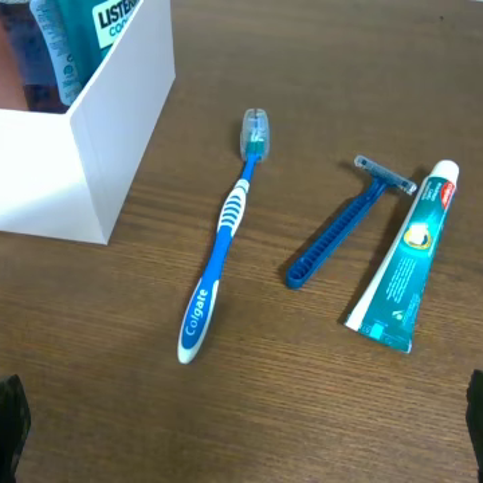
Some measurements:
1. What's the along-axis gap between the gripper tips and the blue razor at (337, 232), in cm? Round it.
Approx. 18 centimetres.
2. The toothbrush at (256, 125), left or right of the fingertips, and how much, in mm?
About 13 millimetres to the right, I think.
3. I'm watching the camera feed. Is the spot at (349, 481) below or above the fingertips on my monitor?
The spot at (349, 481) appears below the fingertips in the frame.
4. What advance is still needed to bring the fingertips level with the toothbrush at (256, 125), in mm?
241 millimetres along the approach axis.
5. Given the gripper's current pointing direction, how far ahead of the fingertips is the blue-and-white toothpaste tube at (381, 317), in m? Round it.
Roughly 0.12 metres.
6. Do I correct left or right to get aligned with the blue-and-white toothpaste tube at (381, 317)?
Right, judging by the image.
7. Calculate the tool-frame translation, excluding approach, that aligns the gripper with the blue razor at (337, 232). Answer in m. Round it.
In the gripper's own frame, pointing the fingers straight at the blue razor at (337, 232) calls for a shift of 0.06 metres to the right and 0.04 metres down.
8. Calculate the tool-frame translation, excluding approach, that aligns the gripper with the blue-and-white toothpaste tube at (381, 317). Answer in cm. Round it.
Go 8 centimetres to the right and 6 centimetres down.
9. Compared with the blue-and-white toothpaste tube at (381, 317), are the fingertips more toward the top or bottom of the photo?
The fingertips are nearer the bottom of the photo than the blue-and-white toothpaste tube at (381, 317).
